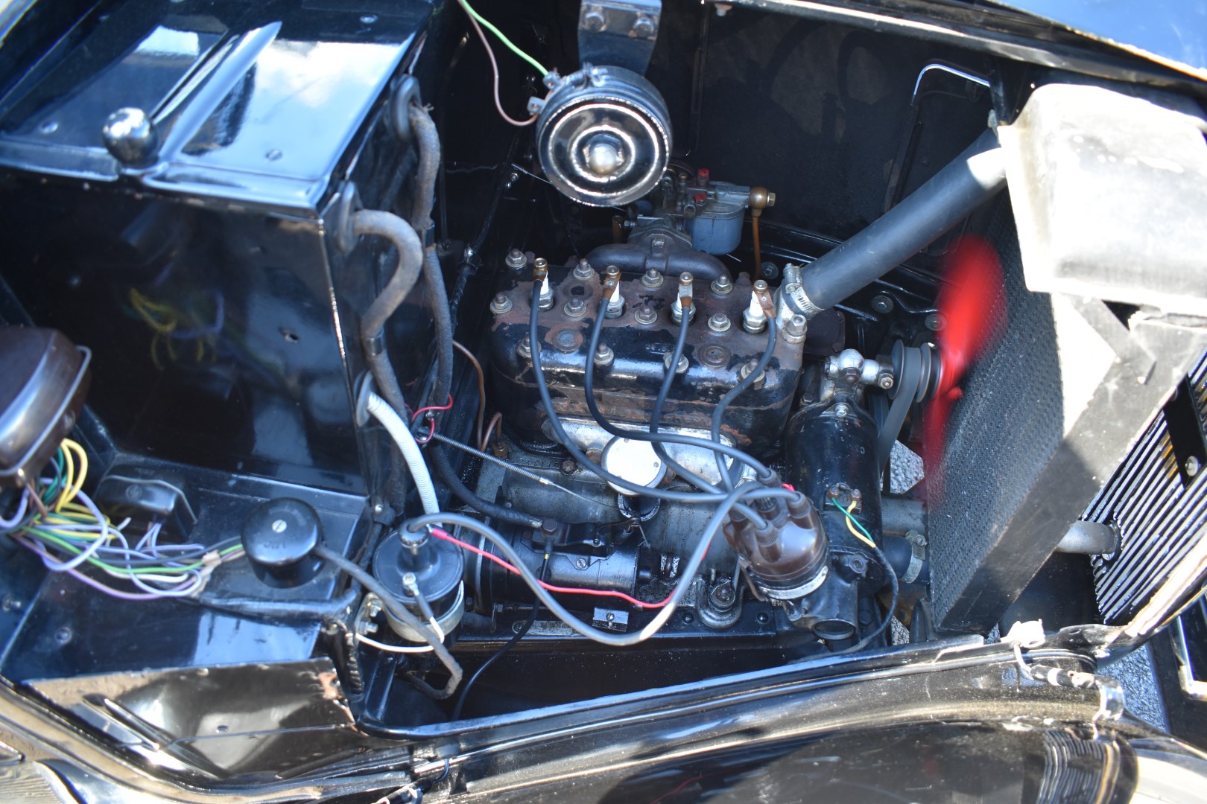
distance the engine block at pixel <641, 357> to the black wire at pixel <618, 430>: 0.11 m.
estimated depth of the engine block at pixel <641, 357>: 1.48 m.
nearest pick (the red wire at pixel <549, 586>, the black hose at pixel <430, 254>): The black hose.
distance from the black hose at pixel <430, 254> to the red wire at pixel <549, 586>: 0.45 m.
